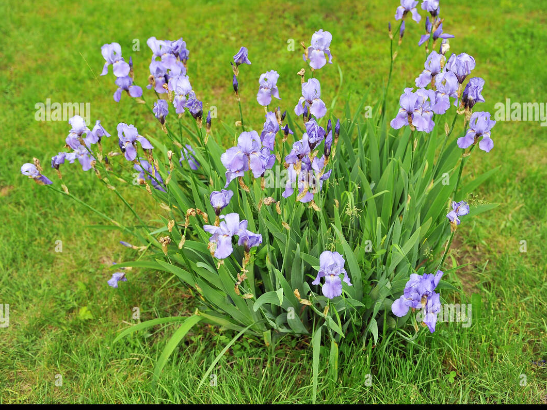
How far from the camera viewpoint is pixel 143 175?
8.65 ft

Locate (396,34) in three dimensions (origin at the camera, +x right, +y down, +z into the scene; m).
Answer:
(1.30, -1.81, 4.95)

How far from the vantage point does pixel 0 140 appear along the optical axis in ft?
13.7

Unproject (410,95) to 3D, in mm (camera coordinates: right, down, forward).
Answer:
(591, -474, 2012)

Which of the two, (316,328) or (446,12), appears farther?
(446,12)

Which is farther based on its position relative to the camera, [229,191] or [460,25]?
[460,25]

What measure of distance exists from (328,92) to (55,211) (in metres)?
2.52

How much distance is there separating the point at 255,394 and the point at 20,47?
4.84 m

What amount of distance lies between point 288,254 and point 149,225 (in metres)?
1.51

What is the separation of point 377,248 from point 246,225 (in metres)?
0.74

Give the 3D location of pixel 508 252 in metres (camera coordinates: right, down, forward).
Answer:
(1.53, 0.31, 3.02)

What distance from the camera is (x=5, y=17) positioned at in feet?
18.9

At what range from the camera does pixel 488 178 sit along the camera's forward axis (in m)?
3.57

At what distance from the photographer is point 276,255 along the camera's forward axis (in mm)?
2399

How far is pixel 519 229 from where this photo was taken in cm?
319

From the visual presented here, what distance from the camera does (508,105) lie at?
4.25 metres

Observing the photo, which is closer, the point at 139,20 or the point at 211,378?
the point at 211,378

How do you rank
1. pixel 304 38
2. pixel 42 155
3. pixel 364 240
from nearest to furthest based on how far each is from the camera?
pixel 364 240
pixel 42 155
pixel 304 38

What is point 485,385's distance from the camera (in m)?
2.30

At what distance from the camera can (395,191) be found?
2.49 meters

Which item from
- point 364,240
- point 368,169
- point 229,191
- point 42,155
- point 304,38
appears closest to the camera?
point 229,191

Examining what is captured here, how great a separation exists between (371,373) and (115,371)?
1339 millimetres

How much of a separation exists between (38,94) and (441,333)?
422 cm
